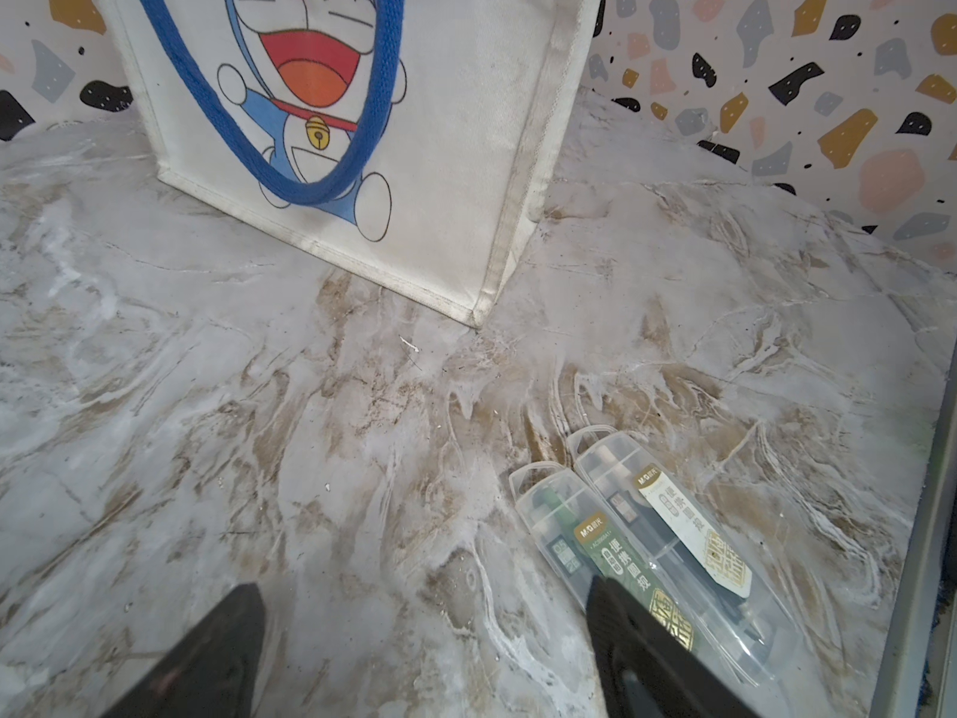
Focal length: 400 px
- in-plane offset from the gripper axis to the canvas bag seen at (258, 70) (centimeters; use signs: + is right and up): (-10.3, 13.1)
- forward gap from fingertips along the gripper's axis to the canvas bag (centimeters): 23.4
